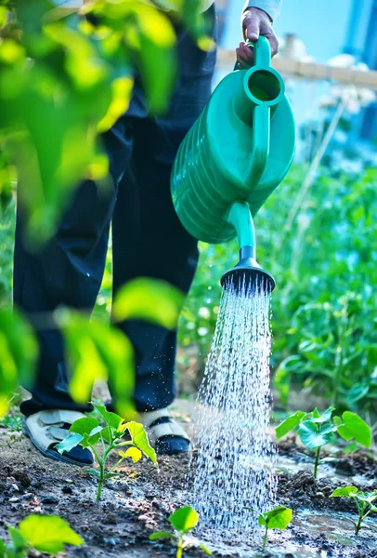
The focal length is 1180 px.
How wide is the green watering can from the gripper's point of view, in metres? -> 0.20 meters
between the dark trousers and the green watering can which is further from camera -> The dark trousers
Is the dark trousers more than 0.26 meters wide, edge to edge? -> Yep
